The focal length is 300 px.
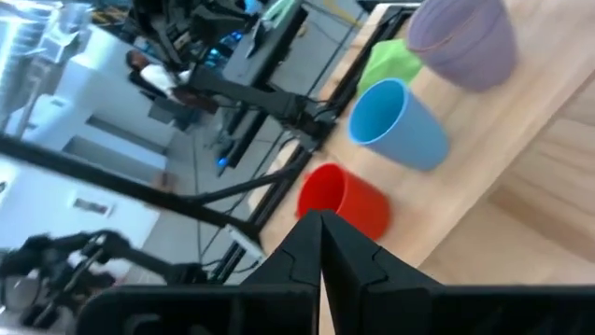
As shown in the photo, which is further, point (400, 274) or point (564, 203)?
point (564, 203)

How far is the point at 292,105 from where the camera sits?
2.534 ft

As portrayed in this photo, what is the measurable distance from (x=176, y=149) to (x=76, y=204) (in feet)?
5.920

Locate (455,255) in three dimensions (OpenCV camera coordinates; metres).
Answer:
(0.230, 0.128, 0.442)

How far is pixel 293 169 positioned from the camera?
869 mm

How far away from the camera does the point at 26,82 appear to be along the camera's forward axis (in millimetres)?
4111

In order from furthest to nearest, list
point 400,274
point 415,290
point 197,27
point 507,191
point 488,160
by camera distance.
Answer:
1. point 197,27
2. point 507,191
3. point 488,160
4. point 400,274
5. point 415,290

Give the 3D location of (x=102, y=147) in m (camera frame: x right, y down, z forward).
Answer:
(-3.176, -0.318, 4.878)

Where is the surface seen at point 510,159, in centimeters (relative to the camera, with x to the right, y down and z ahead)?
(20.6, -0.8, 29.3)

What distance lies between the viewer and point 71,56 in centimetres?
454.4

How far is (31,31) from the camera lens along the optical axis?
3693mm

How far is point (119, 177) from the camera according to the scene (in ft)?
2.358

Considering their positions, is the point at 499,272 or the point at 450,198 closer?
the point at 450,198

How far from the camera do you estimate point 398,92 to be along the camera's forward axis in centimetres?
32.5

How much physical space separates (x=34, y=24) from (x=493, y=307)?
204.45 inches

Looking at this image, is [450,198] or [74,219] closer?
[450,198]

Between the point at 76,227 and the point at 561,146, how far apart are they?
6016 millimetres

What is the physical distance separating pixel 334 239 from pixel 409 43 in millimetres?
299

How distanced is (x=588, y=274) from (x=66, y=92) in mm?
5925

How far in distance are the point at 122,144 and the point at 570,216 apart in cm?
566.5

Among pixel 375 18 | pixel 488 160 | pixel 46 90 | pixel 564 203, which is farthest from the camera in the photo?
pixel 46 90

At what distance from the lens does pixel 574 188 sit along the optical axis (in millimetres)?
363

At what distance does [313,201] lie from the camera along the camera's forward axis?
15.54 inches
